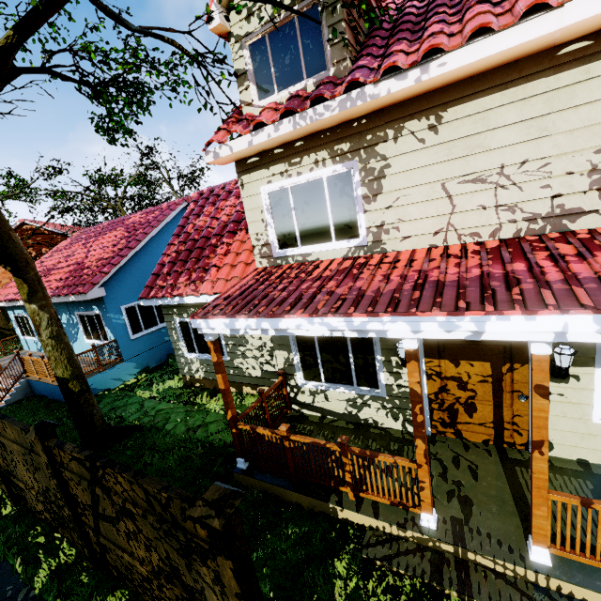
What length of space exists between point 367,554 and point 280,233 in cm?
536

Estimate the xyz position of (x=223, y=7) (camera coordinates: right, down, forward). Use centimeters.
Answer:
(-133, -503, 517)

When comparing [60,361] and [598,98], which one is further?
[60,361]

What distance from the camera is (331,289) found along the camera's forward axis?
4.32m

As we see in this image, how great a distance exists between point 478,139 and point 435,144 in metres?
0.54

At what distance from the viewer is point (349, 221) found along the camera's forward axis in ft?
17.5

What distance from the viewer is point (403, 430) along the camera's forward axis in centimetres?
594

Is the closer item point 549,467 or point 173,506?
point 173,506

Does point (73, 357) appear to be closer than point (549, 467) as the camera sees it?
No

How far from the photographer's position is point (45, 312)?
6793 millimetres

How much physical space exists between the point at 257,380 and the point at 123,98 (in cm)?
795

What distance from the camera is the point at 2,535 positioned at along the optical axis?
5.79 metres

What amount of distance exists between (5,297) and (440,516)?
1967 centimetres

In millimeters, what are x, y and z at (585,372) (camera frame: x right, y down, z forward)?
(4057, 1023, 4277)

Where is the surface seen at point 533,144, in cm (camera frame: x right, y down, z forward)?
(300, -201, 387)

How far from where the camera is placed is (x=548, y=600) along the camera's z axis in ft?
10.8

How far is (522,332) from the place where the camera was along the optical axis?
2814mm

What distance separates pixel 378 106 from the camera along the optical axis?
446cm

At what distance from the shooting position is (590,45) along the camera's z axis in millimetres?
3404

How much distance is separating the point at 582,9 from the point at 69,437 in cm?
1289

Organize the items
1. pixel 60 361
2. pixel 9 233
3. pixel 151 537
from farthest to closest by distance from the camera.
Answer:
pixel 60 361
pixel 9 233
pixel 151 537

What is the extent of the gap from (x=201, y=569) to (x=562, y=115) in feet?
21.4

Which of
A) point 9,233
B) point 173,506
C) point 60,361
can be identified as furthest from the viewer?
point 60,361
